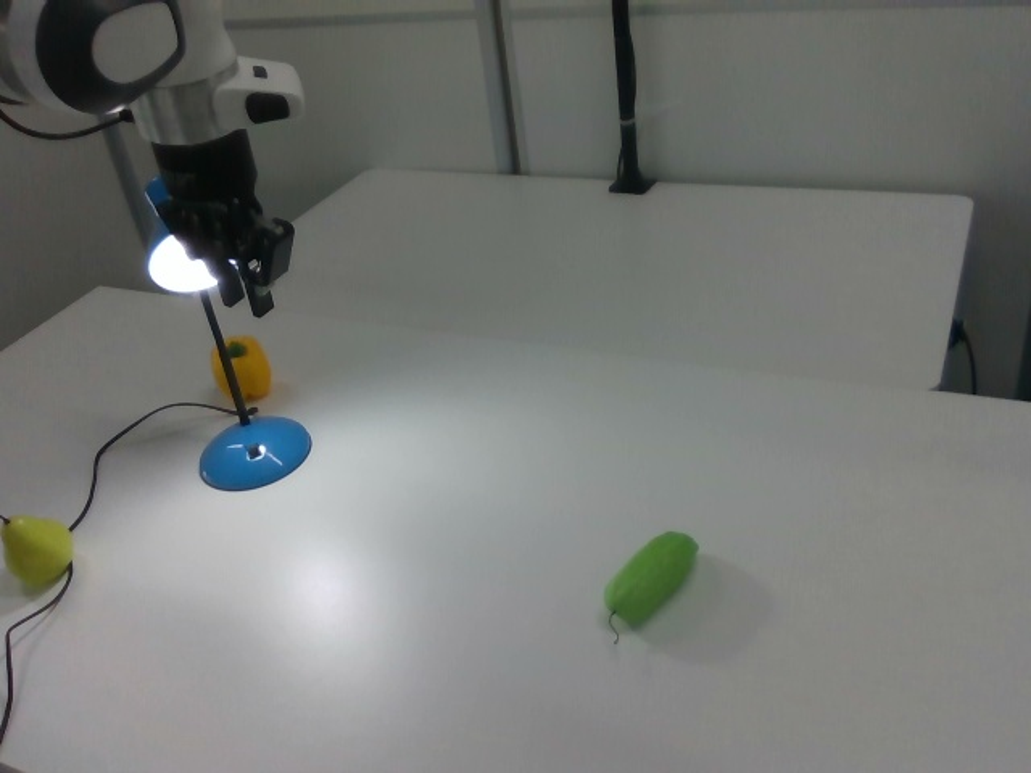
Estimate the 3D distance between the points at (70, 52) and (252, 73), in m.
0.166
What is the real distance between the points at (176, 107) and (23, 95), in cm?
10.8
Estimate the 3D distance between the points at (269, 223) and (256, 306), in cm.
9.3
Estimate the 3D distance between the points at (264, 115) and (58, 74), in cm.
16.8
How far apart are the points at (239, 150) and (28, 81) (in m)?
0.178
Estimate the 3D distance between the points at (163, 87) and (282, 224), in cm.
14.3
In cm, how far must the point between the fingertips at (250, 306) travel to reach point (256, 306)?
2.9
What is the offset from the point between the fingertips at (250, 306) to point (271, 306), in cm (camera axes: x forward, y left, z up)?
-2.0, -2.4, -0.2
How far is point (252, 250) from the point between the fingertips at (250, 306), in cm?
7.3
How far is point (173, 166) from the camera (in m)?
0.768
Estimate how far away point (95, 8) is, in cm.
61.5
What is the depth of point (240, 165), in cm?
78.6
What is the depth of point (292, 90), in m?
0.755
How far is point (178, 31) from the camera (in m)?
0.676
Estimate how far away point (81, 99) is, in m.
0.638
